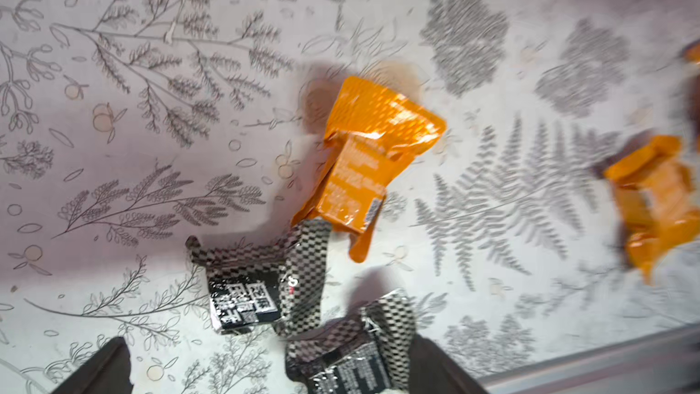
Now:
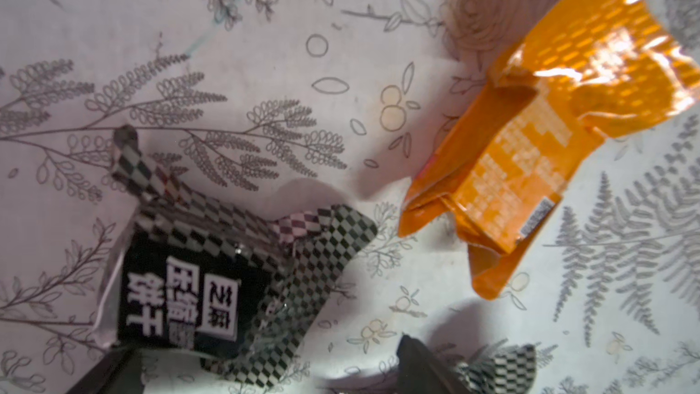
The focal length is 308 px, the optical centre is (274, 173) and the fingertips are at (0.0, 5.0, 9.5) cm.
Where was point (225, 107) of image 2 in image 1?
[193, 185]
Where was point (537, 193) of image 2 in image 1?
[368, 197]
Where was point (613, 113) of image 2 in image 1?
[405, 144]
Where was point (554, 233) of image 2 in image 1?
[414, 217]
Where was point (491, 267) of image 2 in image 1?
[355, 244]
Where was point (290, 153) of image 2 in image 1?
[232, 201]
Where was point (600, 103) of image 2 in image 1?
[396, 140]
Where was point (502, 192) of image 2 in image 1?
[347, 200]
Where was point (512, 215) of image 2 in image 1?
[356, 212]
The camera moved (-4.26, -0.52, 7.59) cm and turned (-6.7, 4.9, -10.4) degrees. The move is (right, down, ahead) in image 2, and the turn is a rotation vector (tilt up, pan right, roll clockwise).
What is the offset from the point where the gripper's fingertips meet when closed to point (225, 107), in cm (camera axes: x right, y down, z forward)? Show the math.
Same point in image 1: (193, 185)
Lens distortion: small
Corrected for the turn = (193, 185) rotated by (6.7, -4.9, 10.4) degrees = (166, 131)
Disparity in x = 166 − 225 = -59 px
Pixels from centre = 166 − 274 = -108 px
Depth = (focal length × move right − pixels from centre × move ahead) / disparity = (308 × (-4.26) − (-108) × 7.59) / (-59) = (-1312.08 − (-819.72)) / (-59) = -492.36 / (-59) = 8.3 cm
Right of the camera = (x − centre x) × depth / focal length = (225 − 274) × 8.3 / 308 = -1.3 cm
Down from the camera = (y − centre y) × depth / focal length = (107 − 173) × 8.3 / 308 = -1.8 cm
From the fingertips = (right, down, depth) − fingertips = (-1.3, -1.8, 8.3) − (0.0, 5.0, 9.5) = (-1.3, -6.8, -1.2) cm
If I closed now, would that point be between the fingertips? no
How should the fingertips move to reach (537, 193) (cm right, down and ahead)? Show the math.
Same point in image 1: (368, 197)
Lens distortion: small
Corrected for the turn = (368, 197) rotated by (6.7, -4.9, 10.4) degrees = (337, 175)
Disparity in x = 337 − 537 = -200 px
Pixels from centre = 337 − 274 = 63 px
Depth = (focal length × move right − pixels from centre × move ahead) / disparity = (308 × (-4.26) − 63 × 7.59) / (-200) = (-1312.08 − 478.17) / (-200) = -1790.25 / (-200) = 9.0 cm
Right of the camera = (x − centre x) × depth / focal length = (537 − 274) × 9.0 / 308 = 7.7 cm
Down from the camera = (y − centre y) × depth / focal length = (193 − 173) × 9.0 / 308 = 0.6 cm
From the fingertips = (right, down, depth) − fingertips = (7.7, 0.6, 9.0) − (0.0, 5.0, 9.5) = (7.7, -4.4, -0.5) cm
If I closed now, would that point be between the fingertips? no
